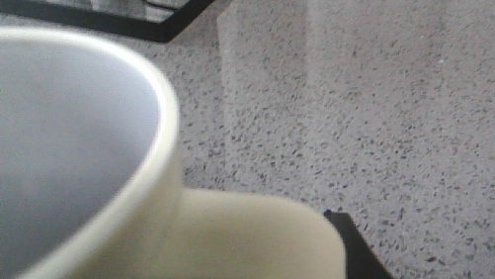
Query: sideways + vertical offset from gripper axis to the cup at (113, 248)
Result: Move the gripper 2.9 cm left and 3.3 cm up.
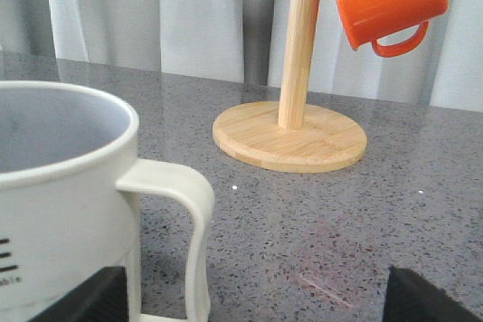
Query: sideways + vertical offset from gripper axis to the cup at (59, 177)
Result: Move the gripper 5.4 cm left and 3.4 cm up.
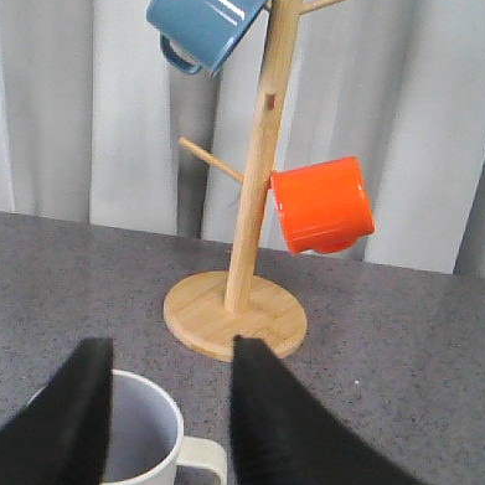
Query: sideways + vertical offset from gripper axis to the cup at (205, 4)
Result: Move the gripper 1.9 cm right and 7.1 cm up.
